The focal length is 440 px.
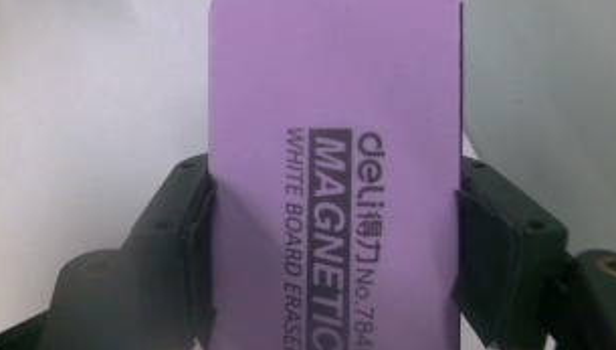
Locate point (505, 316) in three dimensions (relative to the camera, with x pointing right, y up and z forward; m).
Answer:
(0.030, -0.021, 0.068)

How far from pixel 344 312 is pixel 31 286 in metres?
0.14

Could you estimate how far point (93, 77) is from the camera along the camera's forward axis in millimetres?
196

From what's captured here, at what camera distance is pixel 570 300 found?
63mm

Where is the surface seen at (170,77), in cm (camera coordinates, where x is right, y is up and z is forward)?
(-6.2, 4.4, 19.5)

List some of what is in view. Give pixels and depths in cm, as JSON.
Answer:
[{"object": "purple eraser", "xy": [330, 166], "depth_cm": 7.8}]

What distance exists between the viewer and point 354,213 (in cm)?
7.7

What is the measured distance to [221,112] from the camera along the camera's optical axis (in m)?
0.08

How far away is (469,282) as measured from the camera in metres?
0.08

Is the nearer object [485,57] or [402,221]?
[402,221]

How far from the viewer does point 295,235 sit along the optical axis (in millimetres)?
78

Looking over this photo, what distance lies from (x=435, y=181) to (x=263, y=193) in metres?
0.03

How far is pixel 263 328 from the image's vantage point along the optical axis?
78mm

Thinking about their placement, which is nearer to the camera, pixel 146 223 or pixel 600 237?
pixel 146 223

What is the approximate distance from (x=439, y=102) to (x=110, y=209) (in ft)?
0.47

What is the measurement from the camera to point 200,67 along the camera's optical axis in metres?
0.20

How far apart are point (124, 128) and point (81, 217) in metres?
0.04

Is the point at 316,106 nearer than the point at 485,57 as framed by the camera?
Yes
